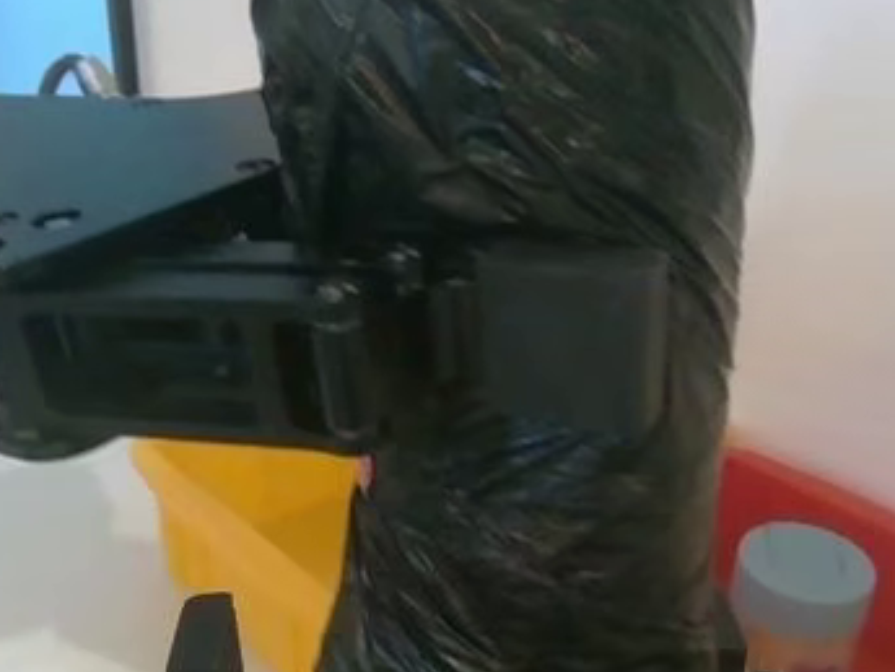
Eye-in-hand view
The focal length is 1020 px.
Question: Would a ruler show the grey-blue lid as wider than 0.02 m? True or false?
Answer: True.

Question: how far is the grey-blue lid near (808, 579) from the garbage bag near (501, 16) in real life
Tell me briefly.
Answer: Around 0.314 m, point to point.

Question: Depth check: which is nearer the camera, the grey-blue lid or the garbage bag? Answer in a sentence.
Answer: The garbage bag is closer to the camera.

